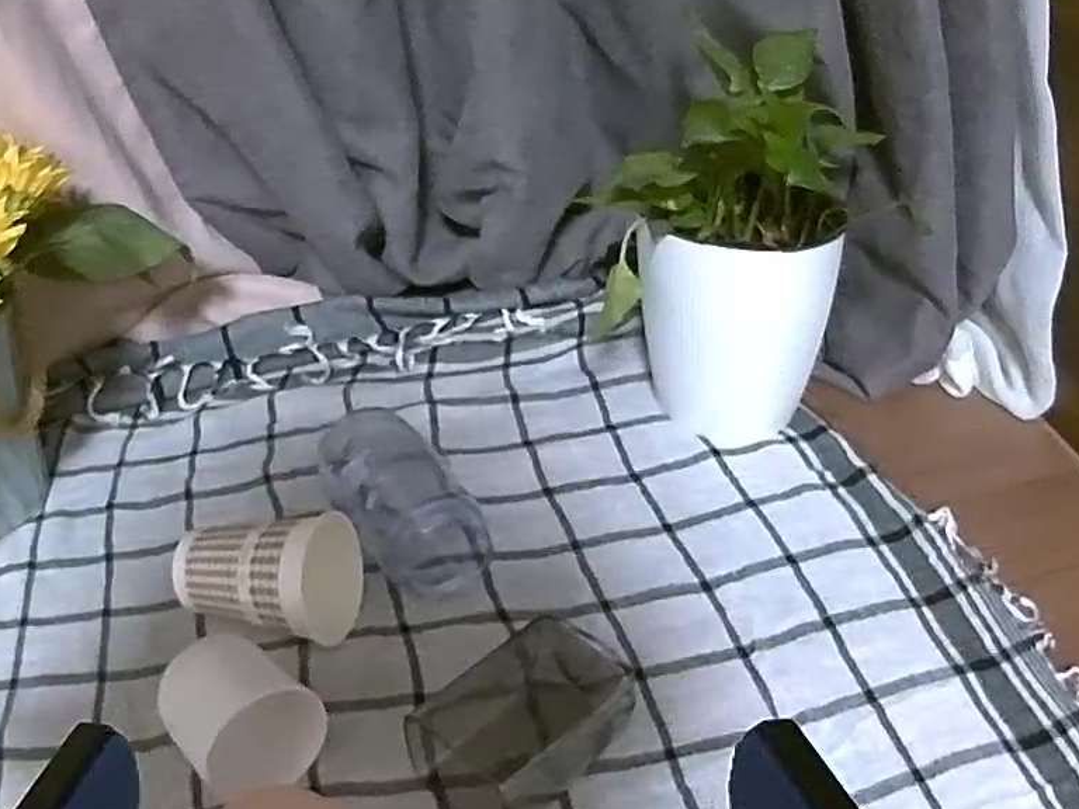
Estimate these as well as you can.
Poking the white cup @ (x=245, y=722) so it moves toward the image's vertical centre line: right or left side? Format: JSON
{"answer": "left"}

If a hook dragged the white cup horizontally until it lined up with the picture's centre, would it move left or right? Format: JSON
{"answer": "right"}

